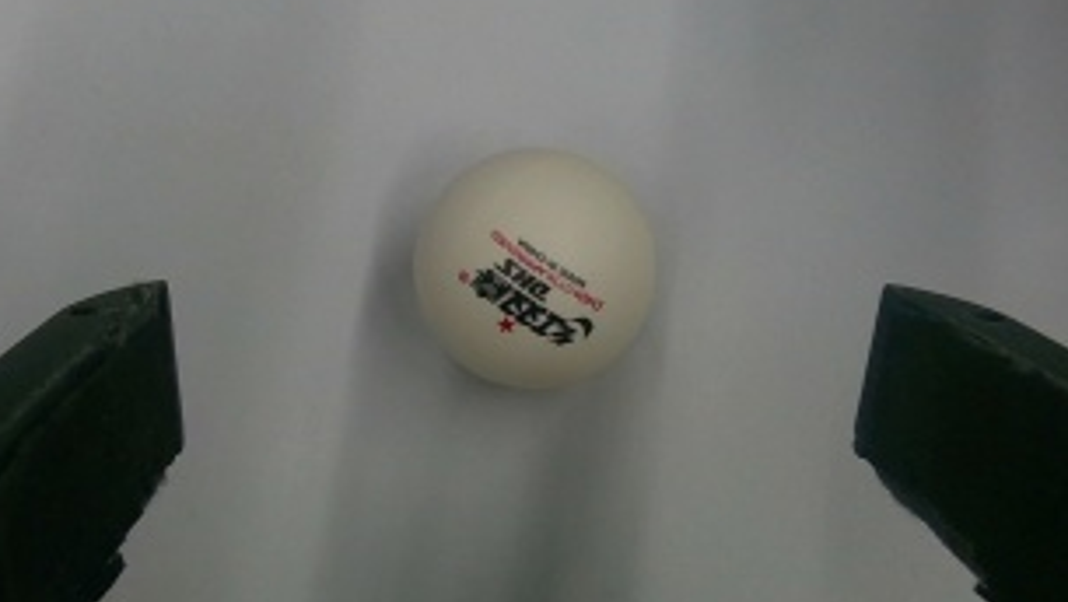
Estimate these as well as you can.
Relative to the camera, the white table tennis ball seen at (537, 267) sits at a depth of 0.112m.
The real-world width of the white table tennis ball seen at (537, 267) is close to 0.037m.
